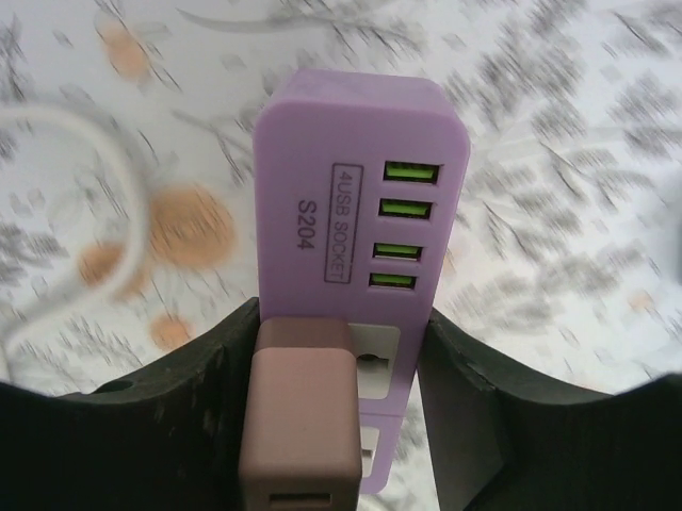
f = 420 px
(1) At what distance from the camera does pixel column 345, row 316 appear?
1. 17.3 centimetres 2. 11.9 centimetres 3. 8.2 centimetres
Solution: 2
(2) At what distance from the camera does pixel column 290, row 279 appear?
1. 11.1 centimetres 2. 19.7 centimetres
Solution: 1
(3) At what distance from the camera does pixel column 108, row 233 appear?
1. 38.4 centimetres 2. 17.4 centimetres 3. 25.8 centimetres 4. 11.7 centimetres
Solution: 2
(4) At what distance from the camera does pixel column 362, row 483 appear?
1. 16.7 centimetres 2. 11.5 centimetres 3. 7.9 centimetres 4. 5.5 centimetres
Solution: 1
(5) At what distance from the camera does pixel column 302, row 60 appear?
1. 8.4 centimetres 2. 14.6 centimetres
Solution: 2
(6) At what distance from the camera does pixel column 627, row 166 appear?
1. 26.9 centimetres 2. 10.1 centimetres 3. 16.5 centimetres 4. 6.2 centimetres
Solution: 3
